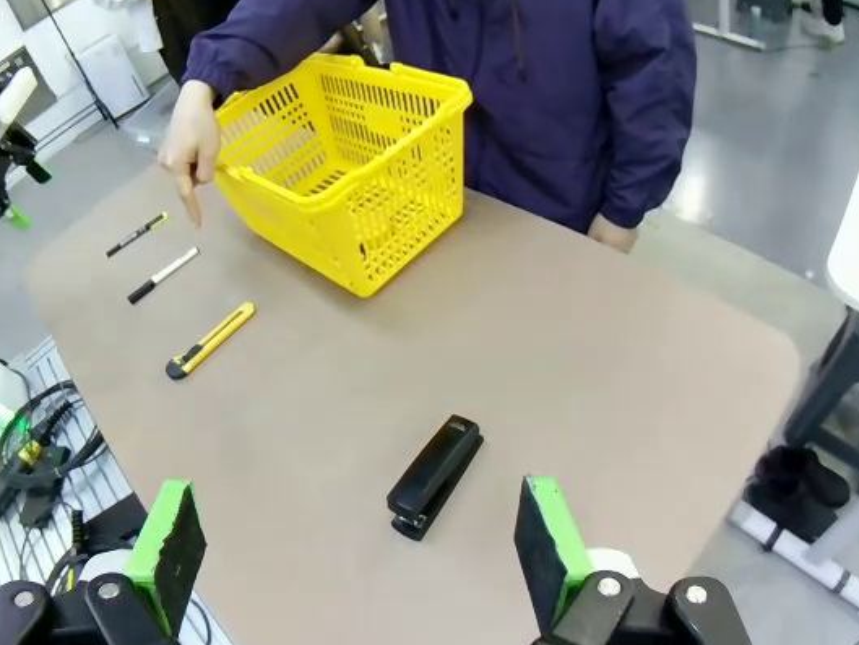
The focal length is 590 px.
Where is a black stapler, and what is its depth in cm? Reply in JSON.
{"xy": [421, 493], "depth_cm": 49.2}
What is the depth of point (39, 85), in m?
3.641
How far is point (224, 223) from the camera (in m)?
0.945
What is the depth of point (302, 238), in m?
0.698
